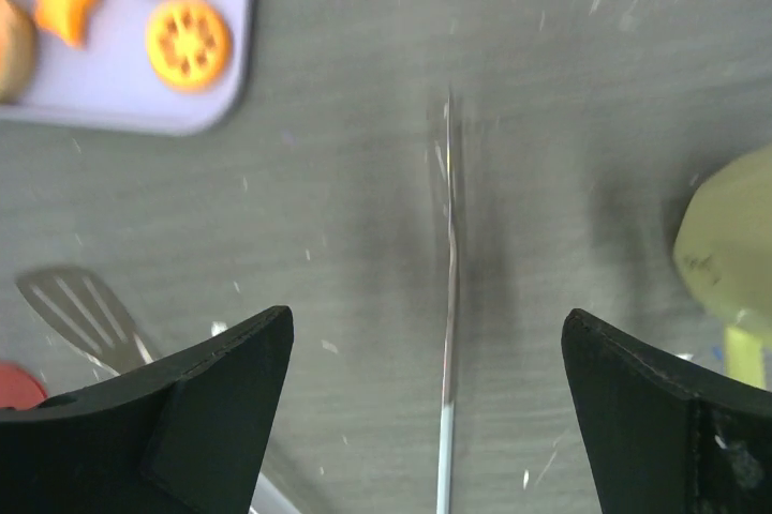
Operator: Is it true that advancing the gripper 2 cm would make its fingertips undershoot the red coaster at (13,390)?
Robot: yes
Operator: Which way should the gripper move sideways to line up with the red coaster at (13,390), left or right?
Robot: left
